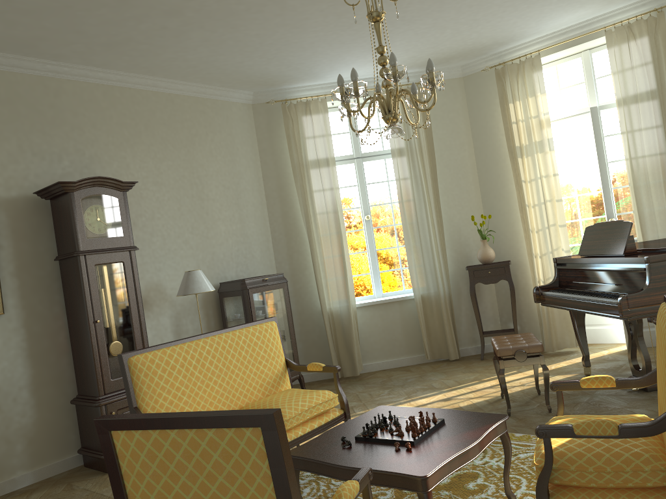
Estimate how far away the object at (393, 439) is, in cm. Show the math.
Endpoints: (354, 437), (445, 423)
Actual size ≈ 49.7 cm
Size in the image = √((445 - 354)² + (437 - 423)²) = 92 px
Focal length ≈ 580 px
Distance from the camera = focal length · actual size / size in the image = 580 · 49.7 / 92 = 313.3 cm
